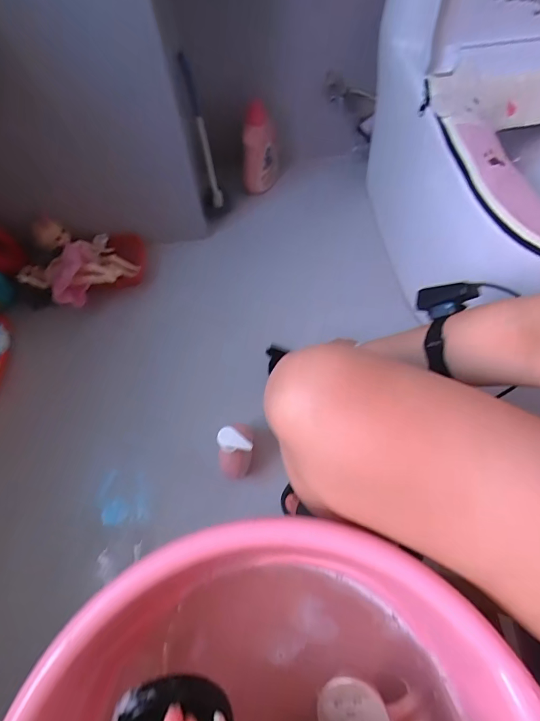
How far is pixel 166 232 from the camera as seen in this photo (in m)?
1.04

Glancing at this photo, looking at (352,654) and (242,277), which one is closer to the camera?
(352,654)

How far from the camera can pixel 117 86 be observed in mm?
707

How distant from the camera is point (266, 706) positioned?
38.6 centimetres

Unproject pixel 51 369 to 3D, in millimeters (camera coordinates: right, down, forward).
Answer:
(-604, 26, 1063)

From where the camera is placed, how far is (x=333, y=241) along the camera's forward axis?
4.158 ft

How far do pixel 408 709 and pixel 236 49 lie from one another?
1.12 metres

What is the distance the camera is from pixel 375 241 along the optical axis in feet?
3.85

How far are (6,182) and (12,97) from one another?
18.0 cm

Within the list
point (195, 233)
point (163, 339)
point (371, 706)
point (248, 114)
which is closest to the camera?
point (371, 706)

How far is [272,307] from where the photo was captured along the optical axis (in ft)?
4.56

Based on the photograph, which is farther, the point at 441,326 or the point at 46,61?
the point at 46,61

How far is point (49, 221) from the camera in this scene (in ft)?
3.03

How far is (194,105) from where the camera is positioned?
3.150 feet

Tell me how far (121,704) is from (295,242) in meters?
1.22

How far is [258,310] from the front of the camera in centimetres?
138.0

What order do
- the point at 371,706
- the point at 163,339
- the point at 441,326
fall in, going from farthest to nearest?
the point at 163,339 → the point at 441,326 → the point at 371,706

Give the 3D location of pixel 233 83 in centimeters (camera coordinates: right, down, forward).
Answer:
(-9.0, -67.7, 93.9)

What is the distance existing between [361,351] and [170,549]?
248 millimetres

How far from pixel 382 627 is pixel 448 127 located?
29.46 inches

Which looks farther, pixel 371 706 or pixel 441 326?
pixel 441 326

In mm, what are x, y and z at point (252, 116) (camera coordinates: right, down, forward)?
(-45, -606, 954)

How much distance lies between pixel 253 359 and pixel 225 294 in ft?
0.86
